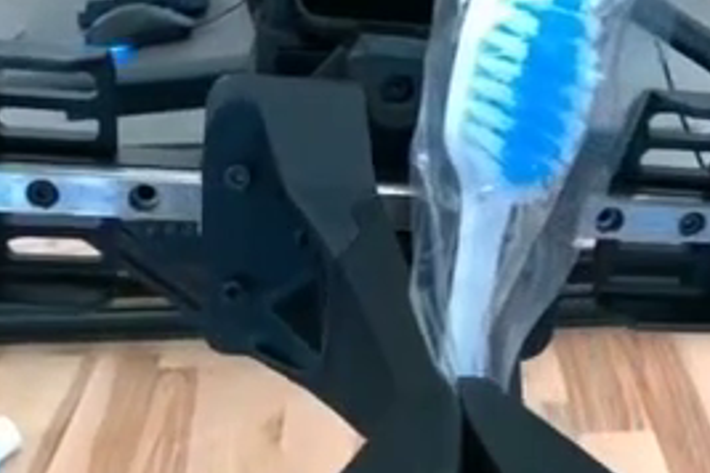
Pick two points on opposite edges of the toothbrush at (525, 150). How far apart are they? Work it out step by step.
Actual size ≈ 1.7 cm
Edge pixels: (446, 134), (573, 161)
Size in pixels = sqrt((573 - 446)^2 + (161 - 134)^2) = 130 px
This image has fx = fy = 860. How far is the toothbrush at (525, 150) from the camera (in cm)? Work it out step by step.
Distance = focal length * actual size / size in pixels = 860 * 1.7 / 130 = 11.2 cm
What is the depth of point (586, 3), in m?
0.104
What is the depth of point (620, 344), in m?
0.575
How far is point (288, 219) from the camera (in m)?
0.169
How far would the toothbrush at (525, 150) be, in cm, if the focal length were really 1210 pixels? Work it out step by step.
Distance = focal length * actual size / size in pixels = 1210 * 1.7 / 130 = 15.8 cm
